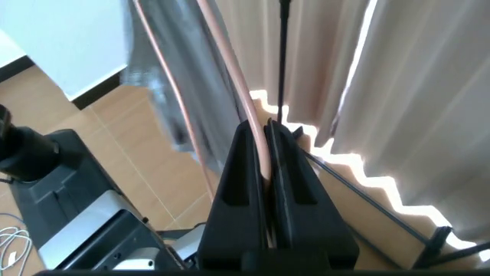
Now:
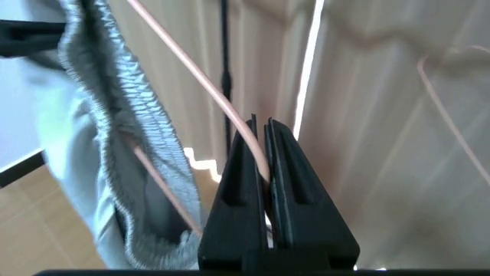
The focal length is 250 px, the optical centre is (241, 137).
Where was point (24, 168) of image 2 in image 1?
[94, 94]
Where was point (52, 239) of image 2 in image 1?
[123, 154]
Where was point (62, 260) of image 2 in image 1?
[132, 170]
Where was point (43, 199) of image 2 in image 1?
[112, 121]
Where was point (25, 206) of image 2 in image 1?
[100, 126]
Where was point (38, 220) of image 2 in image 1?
[111, 138]
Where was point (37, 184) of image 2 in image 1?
[107, 108]
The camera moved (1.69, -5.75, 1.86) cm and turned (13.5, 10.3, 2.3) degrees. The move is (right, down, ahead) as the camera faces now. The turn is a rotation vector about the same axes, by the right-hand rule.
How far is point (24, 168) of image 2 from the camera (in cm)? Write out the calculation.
Match in image 1: (94, 94)
Lens distortion: small
Without the rotation = (94, 94) rotated by (-13.5, -10.3, -2.3) degrees = (27, 159)
Parallax in y = 159 - 168 = -9 px, too small to triangulate
Estimated depth ≈ 149.1 cm
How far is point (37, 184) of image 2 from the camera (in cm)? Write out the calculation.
Match in image 1: (107, 108)
Lens distortion: small
Without the rotation = (107, 108) rotated by (-13.5, -10.3, -2.3) degrees = (42, 175)
Parallax in y = 175 - 184 = -9 px, too small to triangulate
Estimated depth ≈ 142.9 cm
